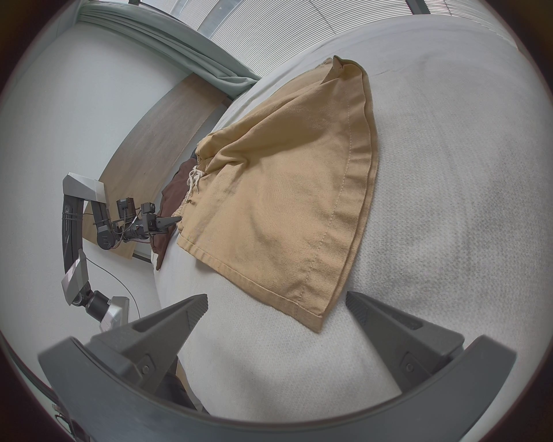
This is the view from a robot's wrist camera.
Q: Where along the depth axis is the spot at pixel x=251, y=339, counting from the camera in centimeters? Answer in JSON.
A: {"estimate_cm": 10}
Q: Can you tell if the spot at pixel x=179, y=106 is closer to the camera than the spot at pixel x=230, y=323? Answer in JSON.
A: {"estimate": false}
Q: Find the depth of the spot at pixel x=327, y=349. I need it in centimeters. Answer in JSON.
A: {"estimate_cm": 6}
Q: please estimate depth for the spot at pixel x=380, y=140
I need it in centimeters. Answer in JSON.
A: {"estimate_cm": 9}
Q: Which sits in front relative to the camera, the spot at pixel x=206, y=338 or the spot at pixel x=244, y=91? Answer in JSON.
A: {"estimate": "spot at pixel x=206, y=338"}
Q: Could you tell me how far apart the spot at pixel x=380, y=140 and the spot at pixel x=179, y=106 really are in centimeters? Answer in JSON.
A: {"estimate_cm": 134}
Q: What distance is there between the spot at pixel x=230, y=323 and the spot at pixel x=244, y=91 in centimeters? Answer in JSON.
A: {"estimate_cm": 144}
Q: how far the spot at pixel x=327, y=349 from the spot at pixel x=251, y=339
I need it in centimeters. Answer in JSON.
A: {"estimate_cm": 6}
